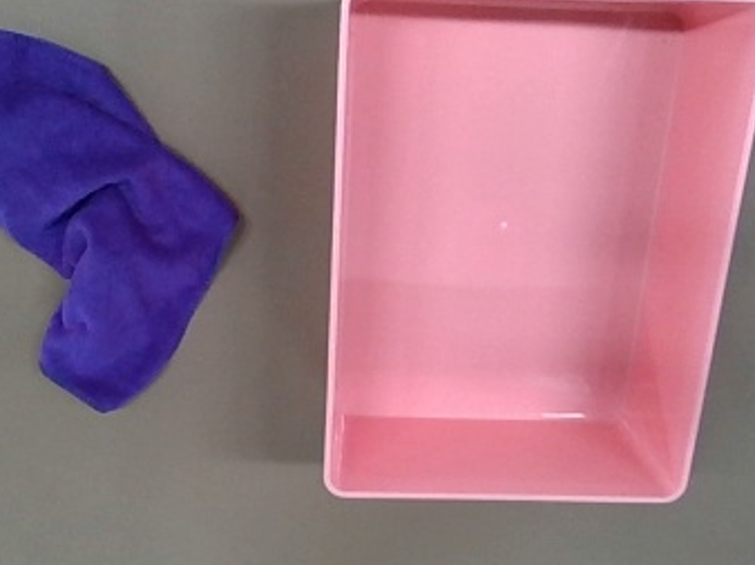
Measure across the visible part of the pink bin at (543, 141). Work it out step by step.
True size ≈ 25.5 cm
Edges: (336, 236), (728, 254)
Apparent size = √((728 - 336)² + (254 - 236)²) = 392 px
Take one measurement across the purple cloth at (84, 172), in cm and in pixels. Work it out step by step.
True size ≈ 23.7 cm
Edges: (19, 34), (170, 355)
Apparent size = √((170 - 19)² + (355 - 34)²) = 355 px
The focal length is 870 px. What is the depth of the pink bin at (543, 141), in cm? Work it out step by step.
Distance = focal length · true size / apparent size = 870 · 25.5 / 392 = 56.6 cm
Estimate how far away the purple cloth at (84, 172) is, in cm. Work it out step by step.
Distance = focal length · true size / apparent size = 870 · 23.7 / 355 = 58.1 cm
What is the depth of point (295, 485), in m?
0.68
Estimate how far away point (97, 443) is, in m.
0.67
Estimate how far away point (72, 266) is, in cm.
59.8
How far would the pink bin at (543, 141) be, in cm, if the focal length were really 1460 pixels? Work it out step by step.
Distance = focal length · true size / apparent size = 1460 · 25.5 / 392 = 95.0 cm
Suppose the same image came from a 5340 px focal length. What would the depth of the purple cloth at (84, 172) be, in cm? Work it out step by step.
Distance = focal length · true size / apparent size = 5340 · 23.7 / 355 = 356.5 cm
